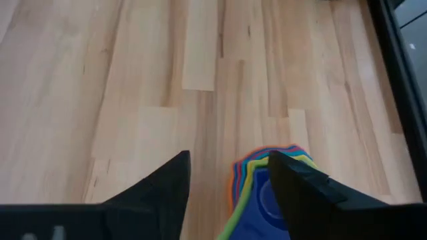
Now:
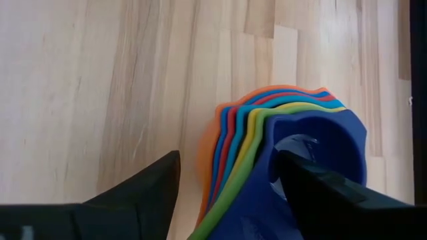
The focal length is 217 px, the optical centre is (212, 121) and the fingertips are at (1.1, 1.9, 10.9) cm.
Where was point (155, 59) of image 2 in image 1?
[217, 138]
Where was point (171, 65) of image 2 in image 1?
[226, 142]
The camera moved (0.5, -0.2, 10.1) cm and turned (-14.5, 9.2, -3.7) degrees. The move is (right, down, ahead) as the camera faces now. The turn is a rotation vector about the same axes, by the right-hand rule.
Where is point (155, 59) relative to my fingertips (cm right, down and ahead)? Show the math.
In image 1: (217, 138)
Lens distortion: small
With the camera's turn undone = (217, 138) rotated by (14.5, -9.2, 3.7) degrees = (182, 82)
Disparity in x = 182 − 155 = 27 px
Pixels from centre = 182 − 212 = -30 px
Depth = (focal length × move right − pixels from centre × move ahead) ÷ disparity = (217 × 0.5 − (-30) × 10.1) ÷ 27 = (108.5 − (-303)) ÷ 27 = 411.5 ÷ 27 = 15.2 cm
Right of the camera = (x − centre x) × depth ÷ focal length = (155 − 212) × 15.2 ÷ 217 = -4.0 cm
Down from the camera = (y − centre y) × depth ÷ focal length = (59 − 121) × 15.2 ÷ 217 = -4.3 cm
Offset = (right, down, depth) − fingertips = (-4.0, -4.3, 15.2) − (1.1, 1.9, 10.9) = (-5.1, -6.2, 4.3) cm
Would the fingertips close on that exact spot? no
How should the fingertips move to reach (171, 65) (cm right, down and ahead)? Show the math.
In image 1: (226, 142)
Lens distortion: small
With the camera's turn undone = (226, 142) rotated by (14.5, -9.2, 3.7) degrees = (191, 86)
Disparity in y = 86 − 65 = 21 px
Pixels from centre = 86 − 121 = -35 px
Depth = (focal length × move down − pixels from centre × move ahead) ÷ disparity = (217 × (-0.2) − (-35) × 10.1) ÷ 21 = (-43.4 − (-353.5)) ÷ 21 = 310.1 ÷ 21 = 14.8 cm
Right of the camera = (x − centre x) × depth ÷ focal length = (171 − 212) × 14.8 ÷ 217 = -2.8 cm
Down from the camera = (y − centre y) × depth ÷ focal length = (65 − 121) × 14.8 ÷ 217 = -3.8 cm
Offset = (right, down, depth) − fingertips = (-2.8, -3.8, 14.8) − (1.1, 1.9, 10.9) = (-3.9, -5.7, 3.9) cm
Would the fingertips close on that exact spot? no
